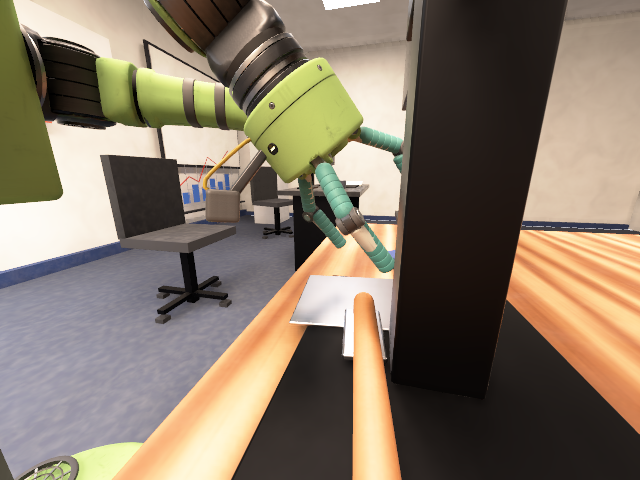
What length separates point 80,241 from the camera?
2.591m

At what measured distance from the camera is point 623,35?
349.1 centimetres

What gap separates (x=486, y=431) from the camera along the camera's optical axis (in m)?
0.120

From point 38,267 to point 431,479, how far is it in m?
3.276

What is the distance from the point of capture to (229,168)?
4836 mm

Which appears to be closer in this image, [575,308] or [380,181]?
[575,308]

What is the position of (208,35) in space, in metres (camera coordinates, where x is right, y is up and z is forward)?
(-0.075, 0.138, 0.169)

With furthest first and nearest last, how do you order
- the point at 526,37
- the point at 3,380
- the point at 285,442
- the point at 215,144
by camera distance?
the point at 215,144
the point at 3,380
the point at 285,442
the point at 526,37

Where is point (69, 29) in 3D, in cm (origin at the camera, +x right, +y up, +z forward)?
(-232.1, 195.0, 230.9)

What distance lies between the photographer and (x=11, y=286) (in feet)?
6.634

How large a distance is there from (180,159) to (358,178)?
302.3cm

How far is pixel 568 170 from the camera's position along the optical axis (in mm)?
4017

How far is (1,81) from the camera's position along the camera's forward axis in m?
0.257

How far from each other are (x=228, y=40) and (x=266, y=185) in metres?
3.597

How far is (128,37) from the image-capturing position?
294.5 cm

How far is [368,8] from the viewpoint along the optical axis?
331.6 centimetres

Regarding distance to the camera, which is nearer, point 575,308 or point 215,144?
point 575,308

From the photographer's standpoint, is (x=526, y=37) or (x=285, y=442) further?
(x=285, y=442)

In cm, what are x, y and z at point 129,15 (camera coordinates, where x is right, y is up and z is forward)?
(-224.8, 264.9, 294.1)

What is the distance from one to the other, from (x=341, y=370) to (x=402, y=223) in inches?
3.90

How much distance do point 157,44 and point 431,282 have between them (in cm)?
468.8

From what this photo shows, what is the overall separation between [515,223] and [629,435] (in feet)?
0.381

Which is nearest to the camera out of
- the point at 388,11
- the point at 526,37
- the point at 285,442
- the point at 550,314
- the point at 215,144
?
the point at 526,37
